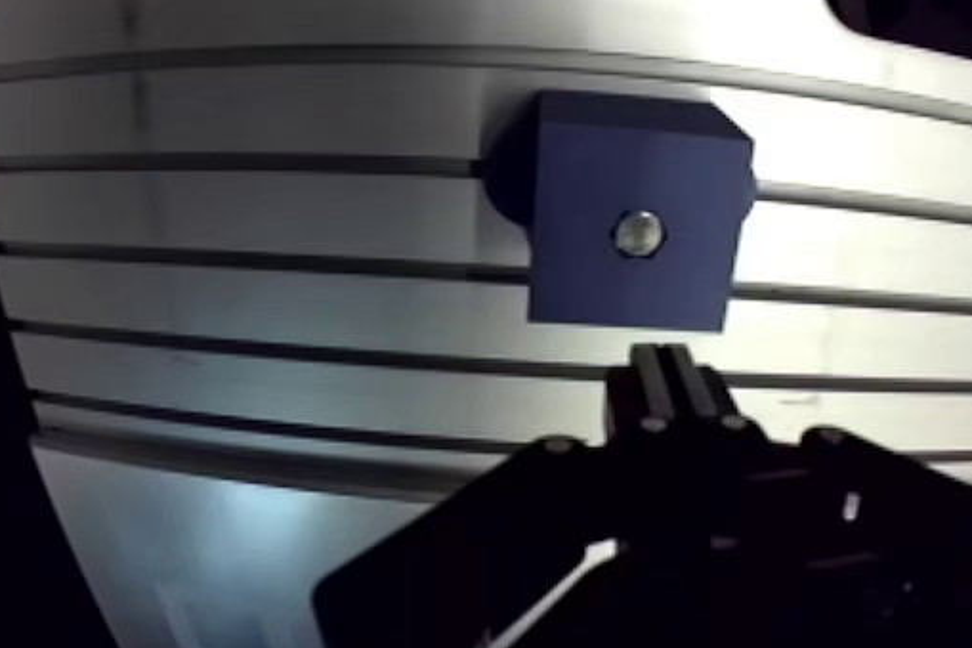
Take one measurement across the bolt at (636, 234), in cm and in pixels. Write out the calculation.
Physical size: about 1.8 cm
Edge pixels: (613, 234), (663, 234)
Size in pixels = 663 - 613 = 50 px
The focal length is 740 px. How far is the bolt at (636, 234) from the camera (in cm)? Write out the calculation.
Distance from the camera = focal length * physical size / size in pixels = 740 * 1.8 / 50 = 26.6 cm
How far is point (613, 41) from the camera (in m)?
0.290
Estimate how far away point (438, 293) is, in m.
0.345
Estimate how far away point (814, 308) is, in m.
0.343
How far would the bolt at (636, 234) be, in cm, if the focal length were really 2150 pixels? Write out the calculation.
Distance from the camera = focal length * physical size / size in pixels = 2150 * 1.8 / 50 = 77.4 cm
